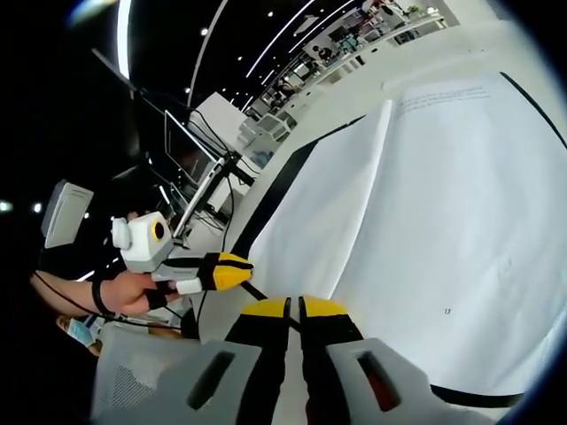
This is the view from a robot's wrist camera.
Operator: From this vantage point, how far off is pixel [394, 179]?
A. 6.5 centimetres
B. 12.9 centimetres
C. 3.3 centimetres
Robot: B.
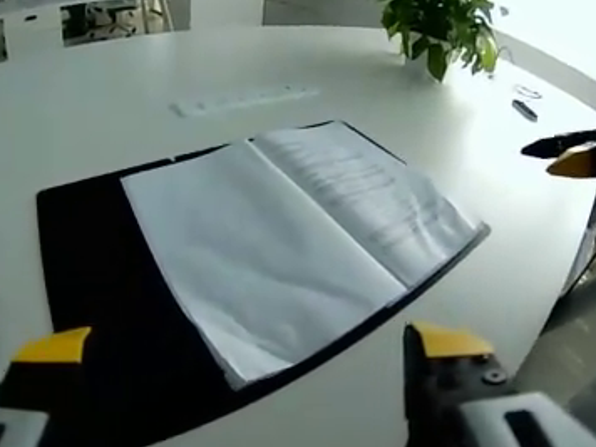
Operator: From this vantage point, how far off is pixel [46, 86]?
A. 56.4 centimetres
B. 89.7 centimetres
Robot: A.
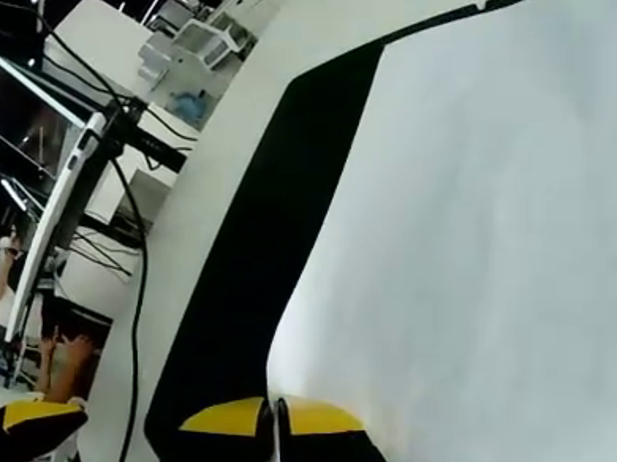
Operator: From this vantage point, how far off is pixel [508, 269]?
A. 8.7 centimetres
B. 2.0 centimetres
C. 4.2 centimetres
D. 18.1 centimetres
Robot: A.
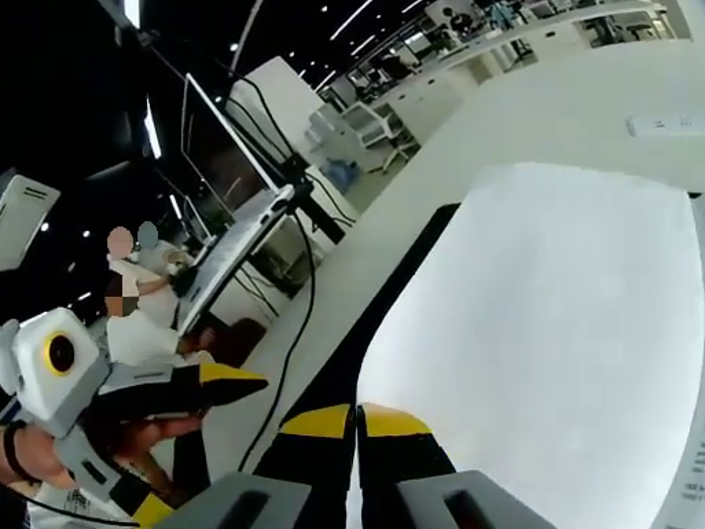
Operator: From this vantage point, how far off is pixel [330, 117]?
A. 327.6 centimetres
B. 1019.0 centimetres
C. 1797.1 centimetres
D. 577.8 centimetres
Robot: A.
